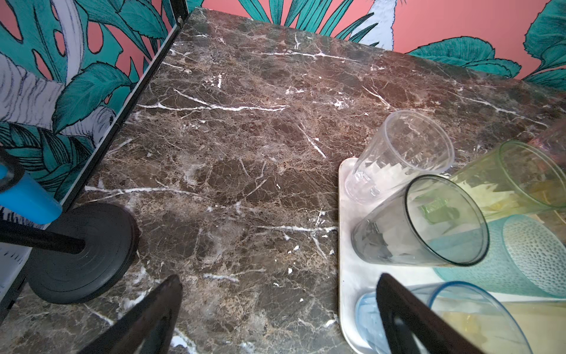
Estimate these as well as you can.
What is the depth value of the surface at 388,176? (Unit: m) approx. 0.247 m
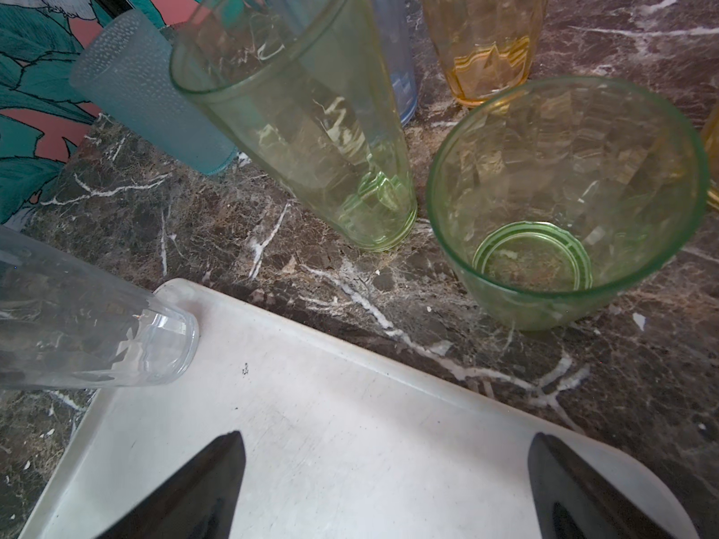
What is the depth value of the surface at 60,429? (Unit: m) approx. 0.294 m
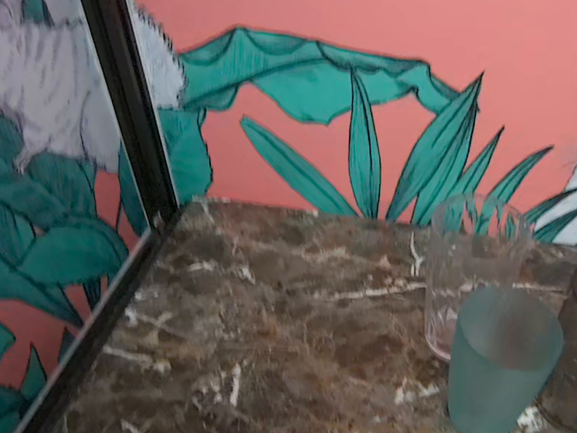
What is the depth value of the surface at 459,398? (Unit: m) approx. 0.370 m
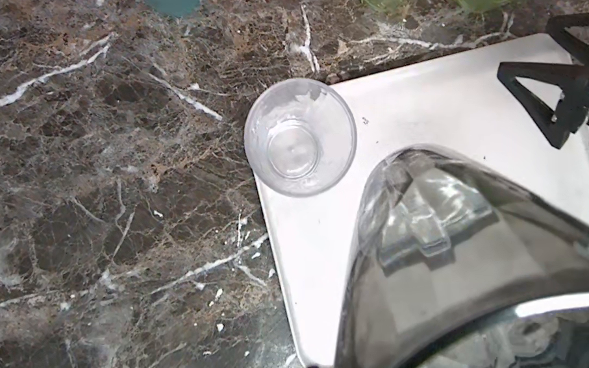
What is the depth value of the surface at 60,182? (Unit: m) approx. 0.451 m
